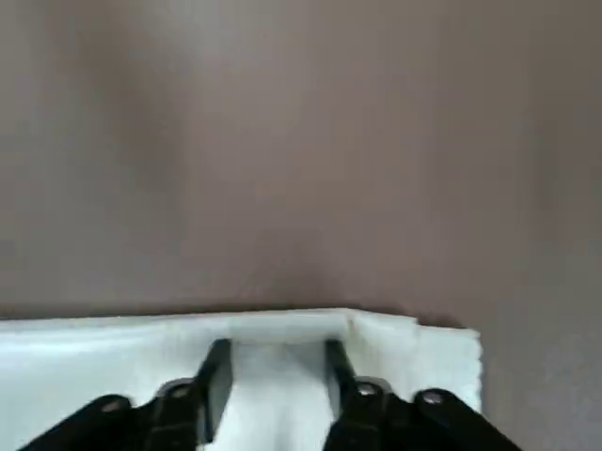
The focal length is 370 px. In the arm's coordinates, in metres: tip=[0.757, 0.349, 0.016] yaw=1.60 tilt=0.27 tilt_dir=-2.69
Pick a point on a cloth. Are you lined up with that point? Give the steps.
Cloth: pixel (59, 364)
Going straight down, the gripper lands at: (284, 351)
Gap right in the picture ≈ -0.102 m
Gap up in the picture ≈ -0.006 m
Picture right, in the arm's axes = (cos(yaw), sin(yaw)) = (cos(1.60), sin(1.60)) = (-0.029, 1.000)
Picture up, in the arm's axes = (-sin(yaw), cos(yaw)) = (-1.000, -0.029)
Move = gap right × picture right + gap up × picture up = -0.102 × (-0.029, 1.000) + (-0.006) × (-1.000, -0.029) = (0.009, -0.102) m
Target = tip + move = (0.757, 0.349) + (0.009, -0.102) = (0.766, 0.247) m
Distance to move = √(0.009² + (-0.102)²) = 0.102 m
Lined up (within 0.02 m)? 0.102 ≥ 0.02, so no
